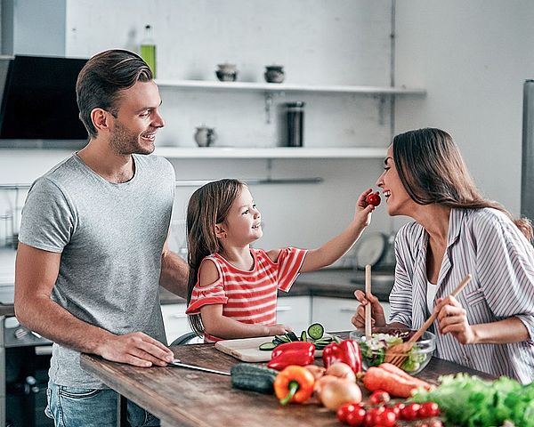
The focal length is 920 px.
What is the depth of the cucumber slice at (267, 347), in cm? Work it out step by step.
Opposite edges: (259, 346), (275, 346)
Physical span ~ 4.6 cm
Apparent span = 275 - 259 = 16 px
Distance = focal length * physical span / apparent span = 920 * 4.6 / 16 = 264.5 cm
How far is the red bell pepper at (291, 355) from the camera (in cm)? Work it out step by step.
Opposite edges: (267, 363), (314, 356)
Physical span ~ 12.2 cm
Apparent span = sqrt((314 - 267)**2 + (363 - 356)**2) = 48 px
Distance = focal length * physical span / apparent span = 920 * 12.2 / 48 = 233.8 cm
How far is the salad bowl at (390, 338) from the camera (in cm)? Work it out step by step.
Opposite edges: (349, 337), (434, 337)
Physical span ~ 21.6 cm
Apparent span = 434 - 349 = 85 px
Distance = focal length * physical span / apparent span = 920 * 21.6 / 85 = 233.8 cm
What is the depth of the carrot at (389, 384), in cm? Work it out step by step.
Opposite edges: (363, 375), (412, 393)
Physical span ~ 12.2 cm
Apparent span = sqrt((412 - 363)**2 + (393 - 375)**2) = 52 px
Distance = focal length * physical span / apparent span = 920 * 12.2 / 52 = 215.8 cm
